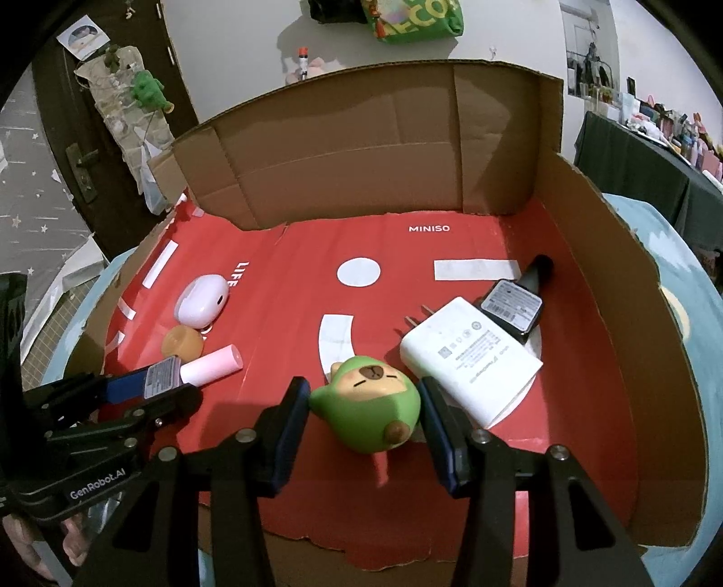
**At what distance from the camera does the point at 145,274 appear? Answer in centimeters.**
~20.4 centimeters.

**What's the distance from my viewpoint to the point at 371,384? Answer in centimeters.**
~10.1 centimeters.

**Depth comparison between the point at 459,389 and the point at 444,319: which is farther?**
The point at 444,319.

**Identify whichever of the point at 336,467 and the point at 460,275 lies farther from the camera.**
The point at 460,275.

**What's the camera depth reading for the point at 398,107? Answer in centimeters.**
~16.7 centimeters.

